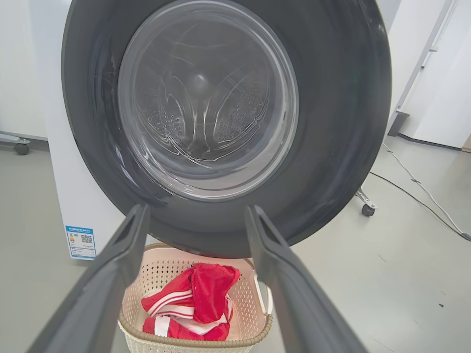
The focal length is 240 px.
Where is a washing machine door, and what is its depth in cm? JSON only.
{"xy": [328, 123], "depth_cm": 28.1}
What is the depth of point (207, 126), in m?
0.469
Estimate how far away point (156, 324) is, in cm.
43.8
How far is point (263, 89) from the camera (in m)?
0.412
